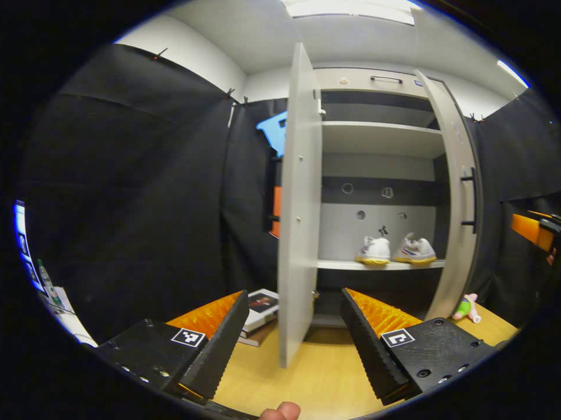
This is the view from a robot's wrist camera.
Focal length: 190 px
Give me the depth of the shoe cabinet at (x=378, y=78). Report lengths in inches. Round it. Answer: The camera is separated from the shoe cabinet at (x=378, y=78) by 16 inches.
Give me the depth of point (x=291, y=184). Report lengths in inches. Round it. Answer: The camera is separated from point (x=291, y=184) by 9 inches.
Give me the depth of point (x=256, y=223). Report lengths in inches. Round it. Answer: The camera is separated from point (x=256, y=223) by 36 inches.
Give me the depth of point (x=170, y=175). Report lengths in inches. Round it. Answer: The camera is separated from point (x=170, y=175) by 27 inches.
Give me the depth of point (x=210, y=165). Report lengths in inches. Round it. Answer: The camera is separated from point (x=210, y=165) by 35 inches.
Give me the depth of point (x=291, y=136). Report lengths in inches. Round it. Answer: The camera is separated from point (x=291, y=136) by 9 inches.
